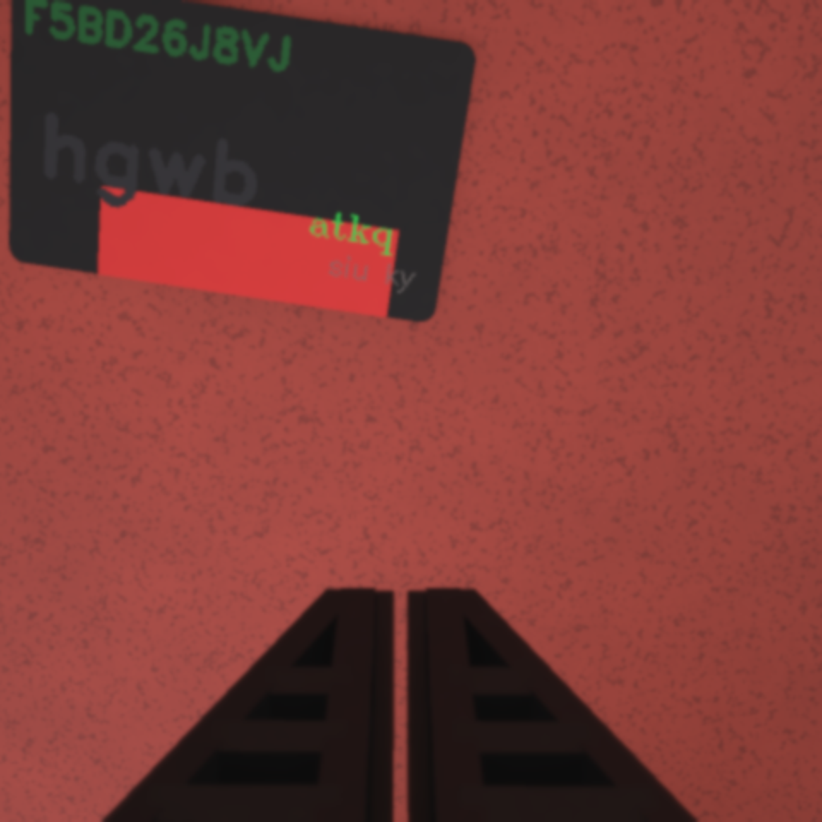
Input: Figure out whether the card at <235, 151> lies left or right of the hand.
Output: left
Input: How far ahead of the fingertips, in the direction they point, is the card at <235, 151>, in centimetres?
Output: 13.3 cm
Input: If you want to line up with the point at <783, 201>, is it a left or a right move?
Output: right
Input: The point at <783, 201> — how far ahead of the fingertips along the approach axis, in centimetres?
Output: 12.9 cm
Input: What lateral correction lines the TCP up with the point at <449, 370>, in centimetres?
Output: right by 1.0 cm
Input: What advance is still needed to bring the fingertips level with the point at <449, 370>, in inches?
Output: 5.1 in
